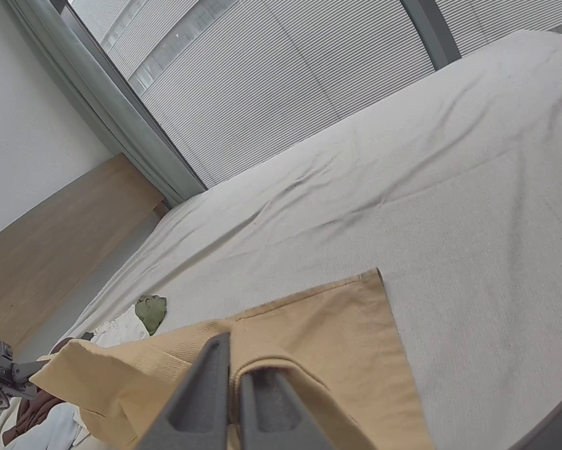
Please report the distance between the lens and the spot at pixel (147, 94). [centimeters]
Roughly 113 cm.
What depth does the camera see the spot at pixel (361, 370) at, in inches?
Roughly 8 in.
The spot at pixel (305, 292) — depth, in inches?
Roughly 13 in.
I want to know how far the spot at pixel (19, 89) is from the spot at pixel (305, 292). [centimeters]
Roughly 168 cm.
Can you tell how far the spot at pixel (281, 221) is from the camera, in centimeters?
Roughly 55 cm.
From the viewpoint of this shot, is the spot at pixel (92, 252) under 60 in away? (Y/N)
Y.
